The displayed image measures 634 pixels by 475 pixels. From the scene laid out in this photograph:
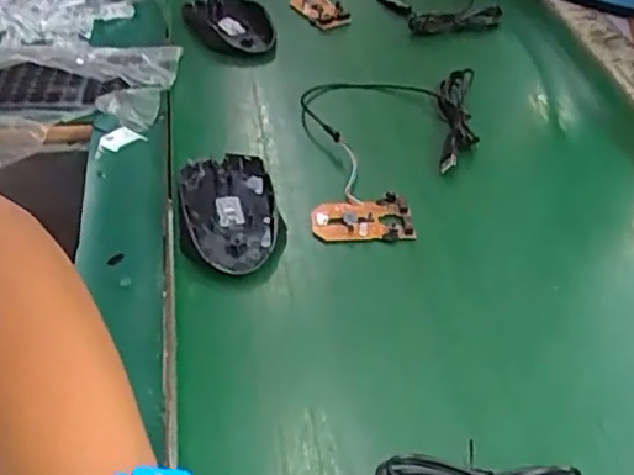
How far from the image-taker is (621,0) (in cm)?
76.5

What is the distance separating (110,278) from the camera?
0.42 metres

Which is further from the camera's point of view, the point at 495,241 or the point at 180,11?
the point at 180,11

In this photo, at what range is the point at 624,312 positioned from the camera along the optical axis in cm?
40.5

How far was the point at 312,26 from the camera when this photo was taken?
0.69m

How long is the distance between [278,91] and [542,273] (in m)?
0.28

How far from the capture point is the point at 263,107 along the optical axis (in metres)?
0.59

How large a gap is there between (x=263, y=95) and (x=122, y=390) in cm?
34.9

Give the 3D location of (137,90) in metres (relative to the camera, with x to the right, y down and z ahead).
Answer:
(-0.140, -0.115, 0.558)

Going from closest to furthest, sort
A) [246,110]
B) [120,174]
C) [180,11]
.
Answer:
[120,174]
[246,110]
[180,11]

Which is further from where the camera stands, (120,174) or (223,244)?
(120,174)

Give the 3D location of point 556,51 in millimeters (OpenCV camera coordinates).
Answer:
(247, -192, 693)

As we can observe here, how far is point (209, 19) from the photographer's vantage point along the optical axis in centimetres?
68.2

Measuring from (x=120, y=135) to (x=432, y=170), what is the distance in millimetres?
234

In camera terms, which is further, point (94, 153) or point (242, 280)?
point (94, 153)

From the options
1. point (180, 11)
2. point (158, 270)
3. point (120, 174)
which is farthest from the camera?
point (180, 11)

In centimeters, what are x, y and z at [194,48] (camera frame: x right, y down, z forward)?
(-11.2, -17.4, 65.0)

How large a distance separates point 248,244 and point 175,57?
0.746 feet

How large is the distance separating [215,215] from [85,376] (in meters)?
0.18

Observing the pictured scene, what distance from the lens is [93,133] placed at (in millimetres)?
528

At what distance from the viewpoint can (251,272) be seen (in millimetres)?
439

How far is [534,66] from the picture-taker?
708 millimetres

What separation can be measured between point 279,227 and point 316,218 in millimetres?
26
